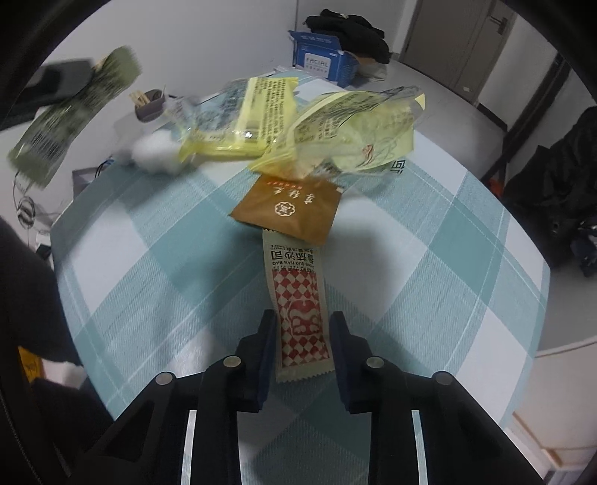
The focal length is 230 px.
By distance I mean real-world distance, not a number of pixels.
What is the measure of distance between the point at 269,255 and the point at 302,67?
1225mm

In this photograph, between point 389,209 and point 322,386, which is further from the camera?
point 389,209

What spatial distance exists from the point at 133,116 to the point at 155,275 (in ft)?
2.657

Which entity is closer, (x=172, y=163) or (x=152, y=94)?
(x=172, y=163)

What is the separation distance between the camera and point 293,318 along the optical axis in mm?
116

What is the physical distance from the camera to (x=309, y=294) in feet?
0.398

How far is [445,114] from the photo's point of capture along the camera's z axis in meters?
1.015

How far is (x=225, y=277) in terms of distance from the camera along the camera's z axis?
124 mm

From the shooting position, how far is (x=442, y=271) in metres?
0.136

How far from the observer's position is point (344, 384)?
0.232ft

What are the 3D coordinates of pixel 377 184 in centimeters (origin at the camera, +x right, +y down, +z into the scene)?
(5.3, -5.5, 15.9)

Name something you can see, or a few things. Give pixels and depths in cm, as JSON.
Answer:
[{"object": "brown sachet", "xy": [287, 207], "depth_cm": 13.7}]

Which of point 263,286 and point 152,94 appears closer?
point 263,286

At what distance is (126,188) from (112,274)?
0.076 m

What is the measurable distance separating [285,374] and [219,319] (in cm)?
4.6

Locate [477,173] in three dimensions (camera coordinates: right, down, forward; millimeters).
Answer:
(825, -409, 813)

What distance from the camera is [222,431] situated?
0.149ft

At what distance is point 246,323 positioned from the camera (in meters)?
0.116
